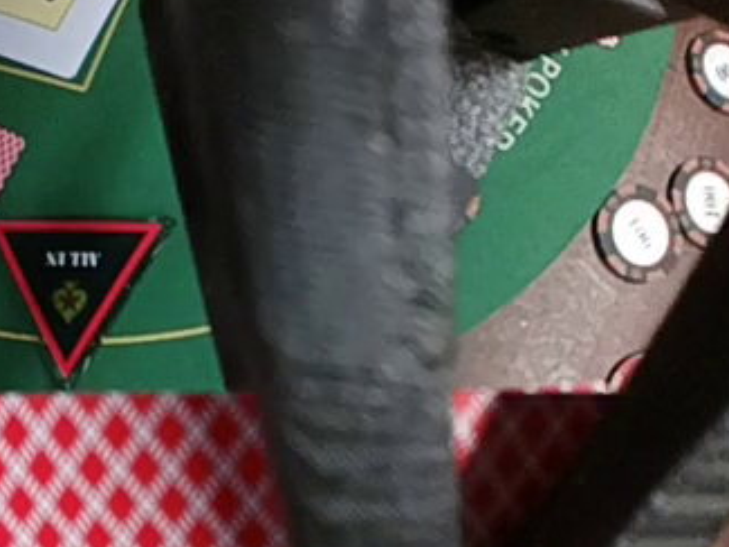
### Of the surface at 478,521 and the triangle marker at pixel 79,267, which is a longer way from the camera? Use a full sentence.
Between the surface at 478,521 and the triangle marker at pixel 79,267, the greater distance from the camera belongs to the triangle marker at pixel 79,267.

